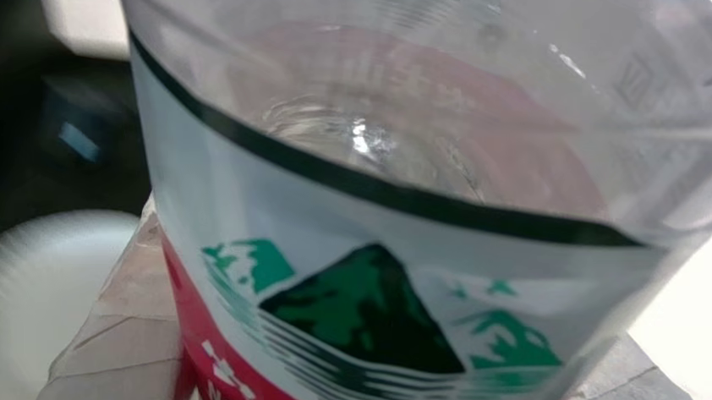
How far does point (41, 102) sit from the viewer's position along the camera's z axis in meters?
0.28

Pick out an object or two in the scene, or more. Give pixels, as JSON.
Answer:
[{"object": "red-capped bottle", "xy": [402, 215]}]

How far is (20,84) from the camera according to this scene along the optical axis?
253 mm

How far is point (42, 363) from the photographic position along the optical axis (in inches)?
7.31

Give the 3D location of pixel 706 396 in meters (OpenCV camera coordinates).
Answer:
(0.148, 0.084, 0.251)

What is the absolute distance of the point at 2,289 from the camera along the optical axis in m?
0.20

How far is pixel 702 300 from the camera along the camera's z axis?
288 millimetres

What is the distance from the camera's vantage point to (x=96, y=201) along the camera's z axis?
255 mm

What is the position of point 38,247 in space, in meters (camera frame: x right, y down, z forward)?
(-0.135, 0.020, 0.215)

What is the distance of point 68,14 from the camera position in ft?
1.26

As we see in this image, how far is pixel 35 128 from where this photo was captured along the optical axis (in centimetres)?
27.1

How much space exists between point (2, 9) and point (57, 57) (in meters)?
0.04
